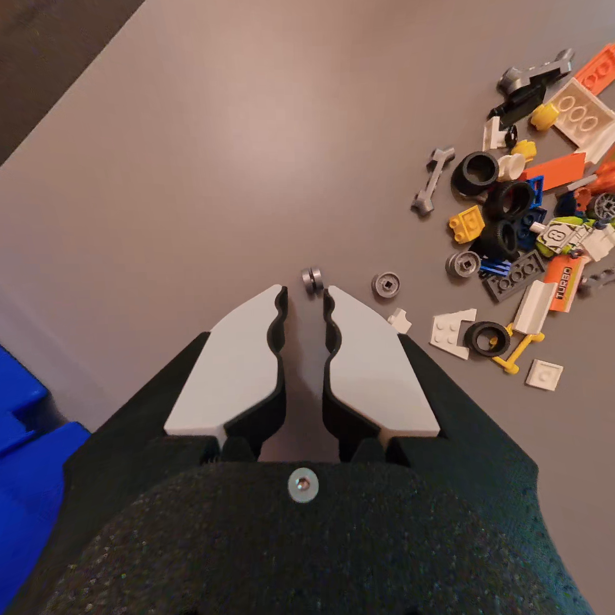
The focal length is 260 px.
Prompt: Where along the depth axis is the grey worktop @ (x=206, y=139), counting from the camera?
Response: 14.5 centimetres, roughly.

Prompt: Distance of the black tires @ (x=476, y=173) from the lens?
Response: The black tires @ (x=476, y=173) sits about 14.6 centimetres away.

Prompt: Quick check: how far is the black tires @ (x=476, y=173) from pixel (x=369, y=181)?
Response: I get 6.0 centimetres.

Prompt: Need to know if pixel (x=46, y=340) is further from the camera than pixel (x=376, y=482). (Y/N)
Response: Y.

Prompt: Can you tell how far pixel (x=70, y=215) is from the camera?
Response: 14.9 centimetres or so.

Prompt: Camera-to-pixel (x=609, y=507) range?
Response: Its depth is about 17.3 centimetres.

